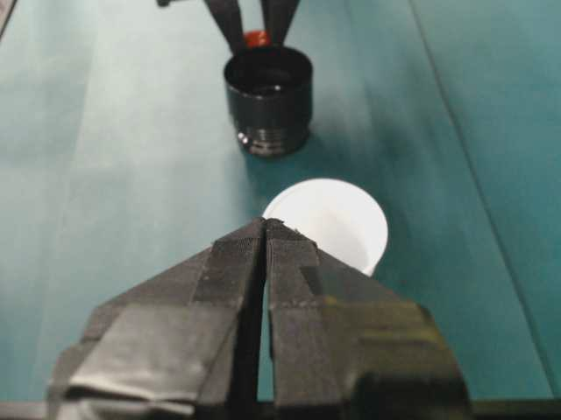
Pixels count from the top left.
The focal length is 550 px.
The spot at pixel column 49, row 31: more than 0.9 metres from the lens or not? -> No.
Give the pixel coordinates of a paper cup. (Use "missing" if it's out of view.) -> column 337, row 220
